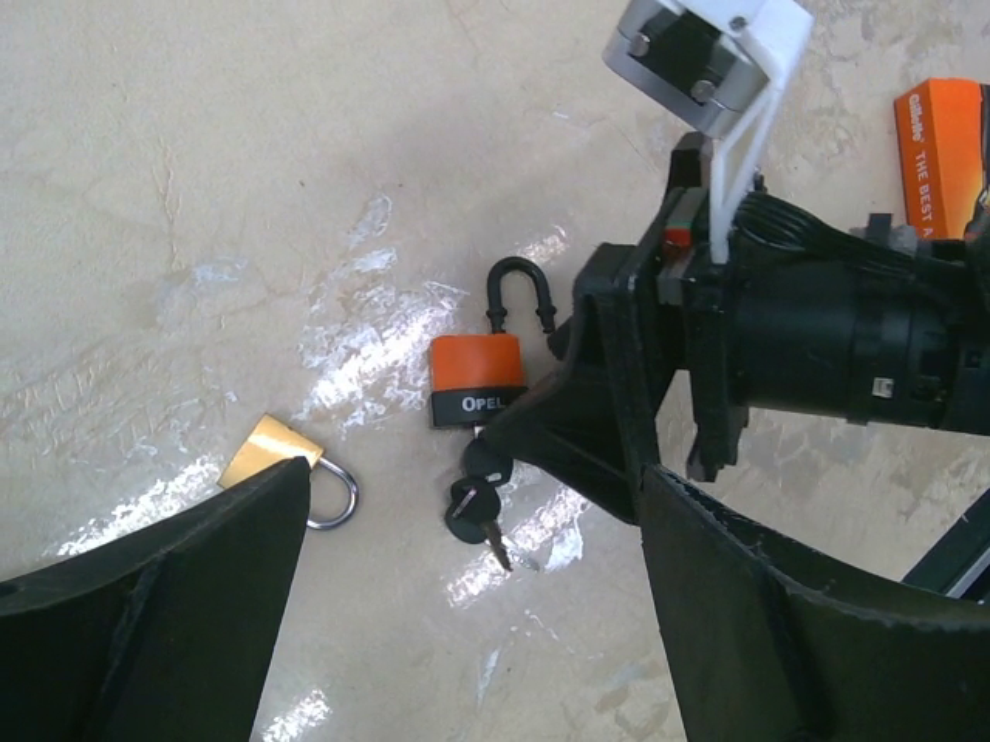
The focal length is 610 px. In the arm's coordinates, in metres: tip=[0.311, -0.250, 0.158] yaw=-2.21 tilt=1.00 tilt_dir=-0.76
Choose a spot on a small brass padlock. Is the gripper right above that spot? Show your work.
Small brass padlock: at (273, 441)
Going straight down, the gripper lands at: (428, 471)
Gap right in the image: about -0.069 m
Gap up in the image: about 0.012 m
Image right, in the arm's axes = (cos(yaw), sin(yaw)) = (cos(-2.21), sin(-2.21)) = (-0.597, -0.803)
Image up, in the arm's axes = (-sin(yaw), cos(yaw)) = (0.803, -0.597)
Move = gap right * image right + gap up * image up = -0.069 * (-0.597, -0.803) + 0.012 * (0.803, -0.597) = (0.051, 0.048) m
New position = tip + move = (0.311, -0.250) + (0.051, 0.048) = (0.362, -0.202) m
Length of the move = sqrt(0.051^2 + 0.048^2) = 0.070 m
Lined up (within 0.02 m)? 0.070 >= 0.02, so no
